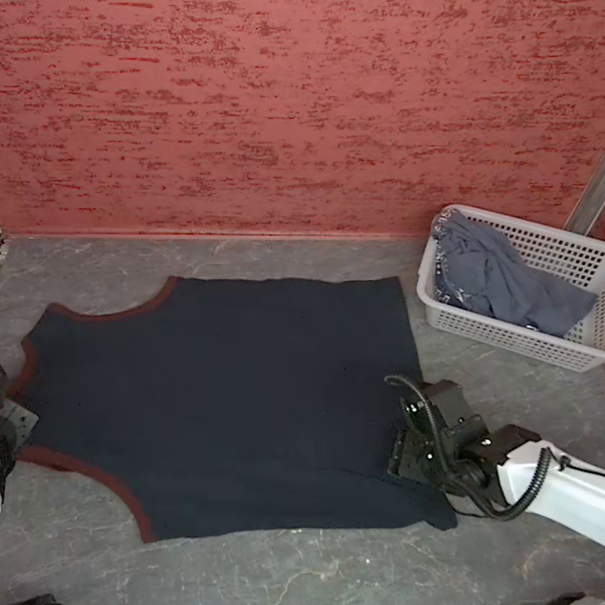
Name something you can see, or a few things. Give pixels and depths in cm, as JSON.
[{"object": "white plastic laundry basket", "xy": [532, 289], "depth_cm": 109.3}, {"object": "grey blue tank top", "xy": [475, 267], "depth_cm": 103.7}]
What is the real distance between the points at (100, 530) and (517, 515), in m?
0.57
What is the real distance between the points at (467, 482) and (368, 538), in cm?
26.8
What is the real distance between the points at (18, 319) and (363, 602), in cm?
74.6
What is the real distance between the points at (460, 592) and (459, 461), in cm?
26.4
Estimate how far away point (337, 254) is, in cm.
123.1
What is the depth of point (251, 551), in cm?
84.8
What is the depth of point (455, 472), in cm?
66.1
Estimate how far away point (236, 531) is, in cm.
87.1
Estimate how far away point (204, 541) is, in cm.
86.3
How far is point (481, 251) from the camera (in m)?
1.07
